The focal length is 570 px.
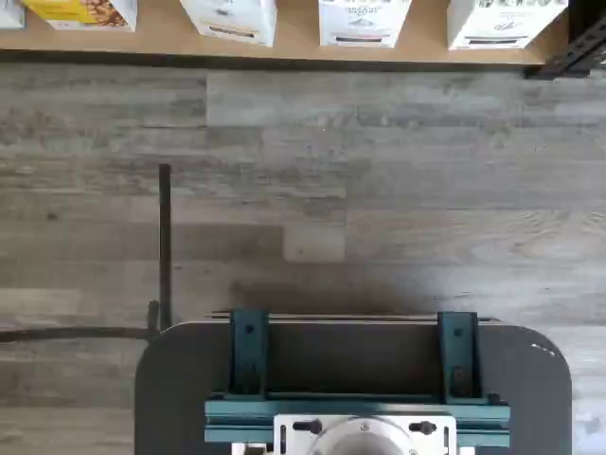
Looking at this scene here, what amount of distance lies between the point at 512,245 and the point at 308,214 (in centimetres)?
35.4

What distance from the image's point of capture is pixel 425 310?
97.8 cm

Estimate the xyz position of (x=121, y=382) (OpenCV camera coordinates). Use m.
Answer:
(-0.326, 0.249, 0.990)

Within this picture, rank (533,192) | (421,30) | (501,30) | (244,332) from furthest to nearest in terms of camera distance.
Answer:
(533,192) > (421,30) > (501,30) > (244,332)

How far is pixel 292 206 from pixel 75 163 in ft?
1.265

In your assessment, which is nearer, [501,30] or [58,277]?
[501,30]

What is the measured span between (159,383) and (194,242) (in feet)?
1.210

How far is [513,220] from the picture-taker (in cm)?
98.0

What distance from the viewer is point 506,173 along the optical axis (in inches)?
38.68

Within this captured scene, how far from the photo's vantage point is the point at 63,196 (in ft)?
3.287

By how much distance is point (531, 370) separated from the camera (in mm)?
652

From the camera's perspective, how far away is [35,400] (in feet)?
3.262

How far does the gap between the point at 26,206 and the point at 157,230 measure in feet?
0.767

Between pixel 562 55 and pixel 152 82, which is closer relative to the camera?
pixel 562 55

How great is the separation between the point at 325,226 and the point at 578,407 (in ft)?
1.707

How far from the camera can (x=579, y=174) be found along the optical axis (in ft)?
3.213

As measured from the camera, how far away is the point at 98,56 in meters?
0.963

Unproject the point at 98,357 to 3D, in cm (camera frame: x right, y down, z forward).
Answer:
(-36.7, 20.7, 99.3)

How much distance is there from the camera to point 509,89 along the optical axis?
3.235ft

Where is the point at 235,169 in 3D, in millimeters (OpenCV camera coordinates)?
(-132, -120, 994)

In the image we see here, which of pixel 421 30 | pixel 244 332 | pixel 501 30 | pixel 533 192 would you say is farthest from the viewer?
pixel 533 192

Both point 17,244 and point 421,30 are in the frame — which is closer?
point 421,30

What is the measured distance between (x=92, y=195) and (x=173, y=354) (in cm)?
45.4
